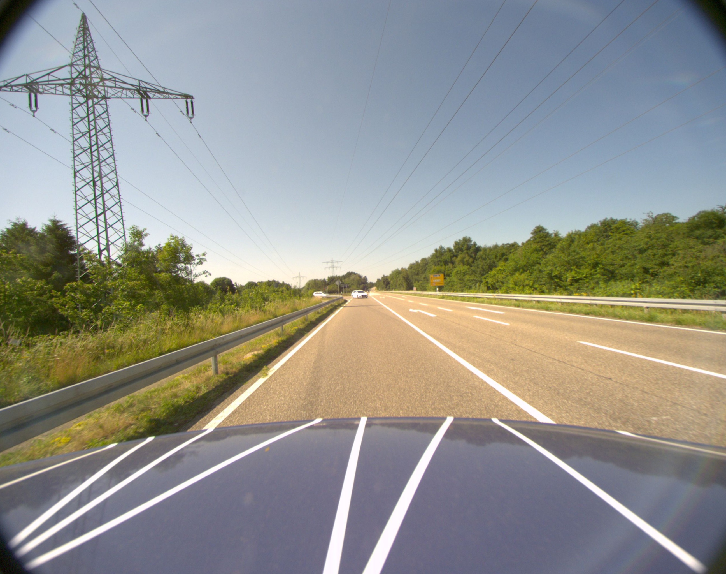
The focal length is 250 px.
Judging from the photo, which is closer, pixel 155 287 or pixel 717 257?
pixel 155 287

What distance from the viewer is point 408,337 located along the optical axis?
8.74 m

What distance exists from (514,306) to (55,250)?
4340 centimetres

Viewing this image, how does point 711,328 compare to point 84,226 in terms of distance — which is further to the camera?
point 84,226

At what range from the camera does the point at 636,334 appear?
771 cm

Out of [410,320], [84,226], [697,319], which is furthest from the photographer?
[84,226]

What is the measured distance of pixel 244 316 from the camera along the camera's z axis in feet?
48.4

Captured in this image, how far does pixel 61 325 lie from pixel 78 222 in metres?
15.0

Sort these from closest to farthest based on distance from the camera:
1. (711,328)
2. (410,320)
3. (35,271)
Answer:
(711,328) → (410,320) → (35,271)

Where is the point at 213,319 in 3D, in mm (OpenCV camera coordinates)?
(-7319, 1414, 12315)

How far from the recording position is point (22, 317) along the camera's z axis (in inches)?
328

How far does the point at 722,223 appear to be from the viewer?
5351 centimetres

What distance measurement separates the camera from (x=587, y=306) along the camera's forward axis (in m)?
11.6

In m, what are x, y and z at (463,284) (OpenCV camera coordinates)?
(19.57, -0.98, 50.16)

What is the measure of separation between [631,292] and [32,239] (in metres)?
56.9

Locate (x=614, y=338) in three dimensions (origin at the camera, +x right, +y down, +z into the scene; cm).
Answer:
(726, 139, 739)

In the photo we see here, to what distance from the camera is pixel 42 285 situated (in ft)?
28.5

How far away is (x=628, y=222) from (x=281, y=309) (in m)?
83.6

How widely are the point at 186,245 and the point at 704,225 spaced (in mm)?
93880

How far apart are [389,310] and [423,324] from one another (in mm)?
8017

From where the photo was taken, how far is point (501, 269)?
40.4m

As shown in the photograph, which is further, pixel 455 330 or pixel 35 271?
pixel 35 271

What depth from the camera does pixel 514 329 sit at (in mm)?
9391
